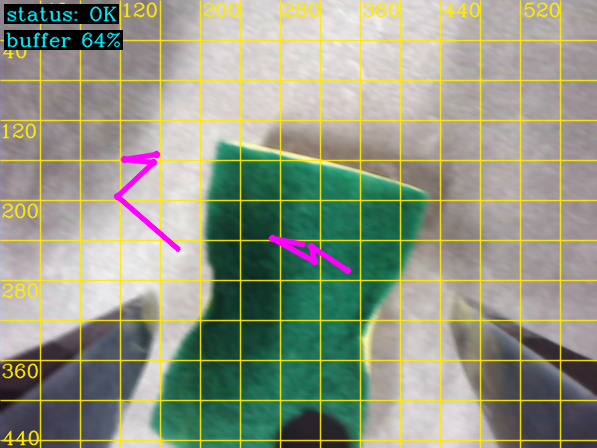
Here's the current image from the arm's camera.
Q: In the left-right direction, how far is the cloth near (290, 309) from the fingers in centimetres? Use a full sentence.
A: Compared with the fingertips, the cloth near (290, 309) sits off to the side by 0.5 cm to the left.
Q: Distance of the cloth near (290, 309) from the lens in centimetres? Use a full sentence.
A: The cloth near (290, 309) is at a depth of 12.8 cm.
